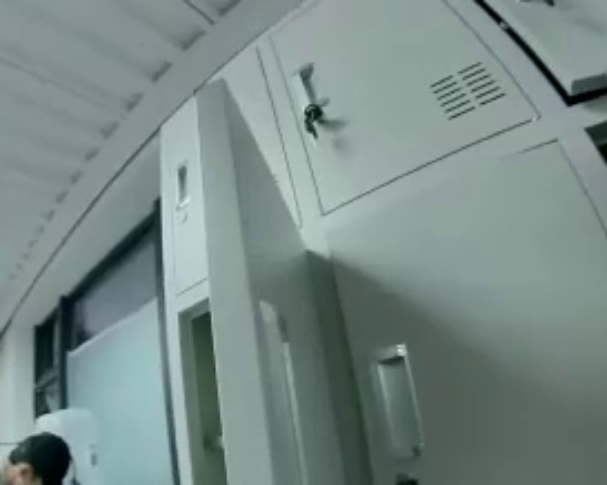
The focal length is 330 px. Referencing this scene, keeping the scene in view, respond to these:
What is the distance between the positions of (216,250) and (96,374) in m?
2.575

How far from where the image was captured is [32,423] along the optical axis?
244.1 cm

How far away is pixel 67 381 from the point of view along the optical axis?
7.525ft

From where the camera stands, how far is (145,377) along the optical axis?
66.65 inches

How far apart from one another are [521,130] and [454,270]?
0.160m

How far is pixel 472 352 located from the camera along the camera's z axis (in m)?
0.276

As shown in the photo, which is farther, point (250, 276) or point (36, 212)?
point (36, 212)

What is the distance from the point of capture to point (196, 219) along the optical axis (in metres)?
0.565

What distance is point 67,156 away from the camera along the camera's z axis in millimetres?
1857

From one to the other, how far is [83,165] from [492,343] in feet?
7.792

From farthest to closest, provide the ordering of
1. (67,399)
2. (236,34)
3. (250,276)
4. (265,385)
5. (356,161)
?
(67,399)
(236,34)
(356,161)
(250,276)
(265,385)

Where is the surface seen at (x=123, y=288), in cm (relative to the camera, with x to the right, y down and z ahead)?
(-125.0, 26.9, 213.2)

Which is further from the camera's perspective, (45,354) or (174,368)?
(45,354)

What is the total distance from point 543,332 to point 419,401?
0.124m

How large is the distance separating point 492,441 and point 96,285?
2.833 m

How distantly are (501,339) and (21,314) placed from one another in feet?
13.066

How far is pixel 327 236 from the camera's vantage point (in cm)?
40.5

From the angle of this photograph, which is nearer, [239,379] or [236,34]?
[239,379]

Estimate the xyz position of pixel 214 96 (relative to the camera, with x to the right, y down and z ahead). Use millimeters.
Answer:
(-50, -89, 200)

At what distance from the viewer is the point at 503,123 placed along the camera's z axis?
13.29 inches

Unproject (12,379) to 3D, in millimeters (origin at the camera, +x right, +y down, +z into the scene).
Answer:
(-3051, 1250, 2513)

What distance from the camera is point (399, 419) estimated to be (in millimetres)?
284

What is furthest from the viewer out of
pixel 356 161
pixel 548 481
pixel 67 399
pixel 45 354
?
pixel 45 354
